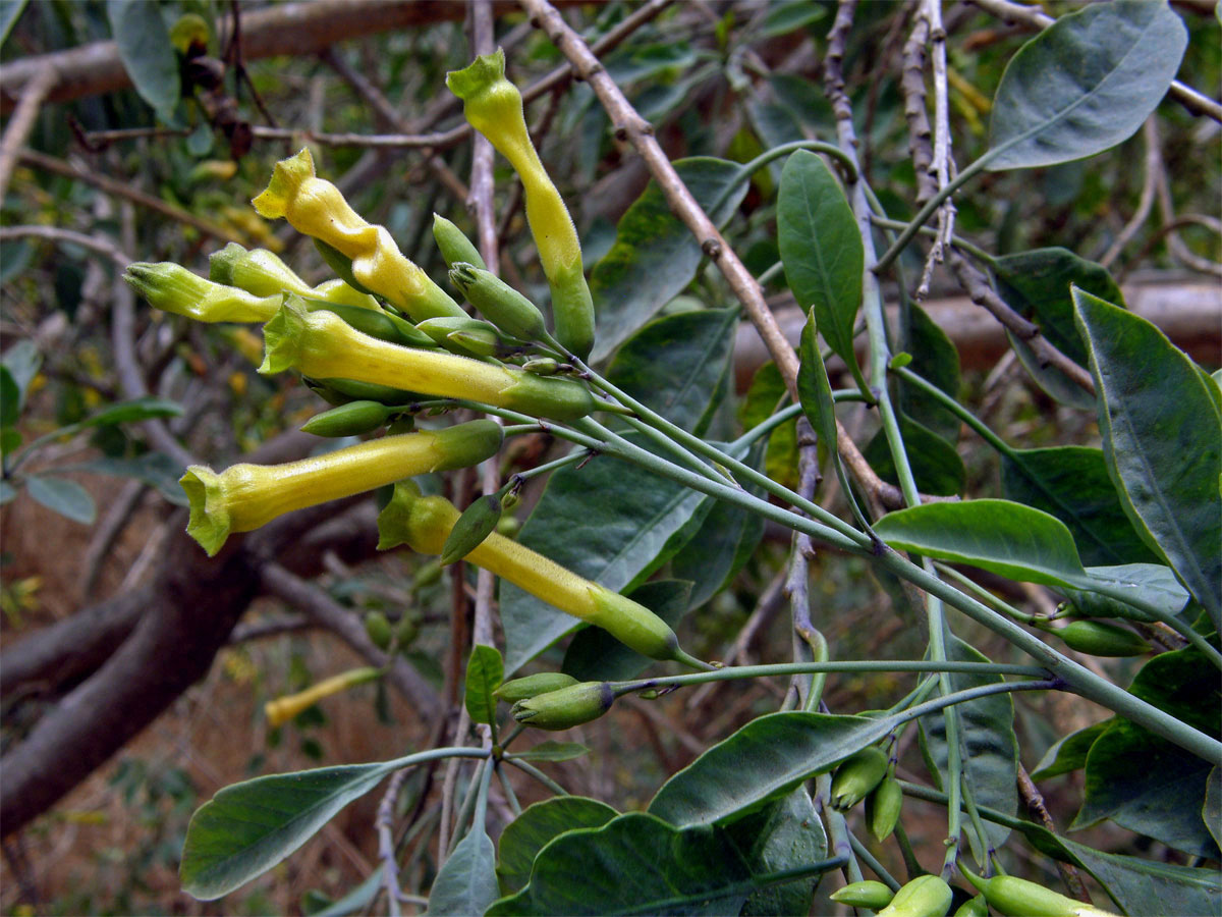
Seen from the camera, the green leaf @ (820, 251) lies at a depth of 6.0 inches.
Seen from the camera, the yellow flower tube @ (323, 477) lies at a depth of 4.9 inches.
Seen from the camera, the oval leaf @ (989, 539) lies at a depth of 4.6 inches.
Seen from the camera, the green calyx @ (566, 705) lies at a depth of 5.2 inches.
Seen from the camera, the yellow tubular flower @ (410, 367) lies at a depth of 4.8 inches.
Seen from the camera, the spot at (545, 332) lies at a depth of 5.1 inches.
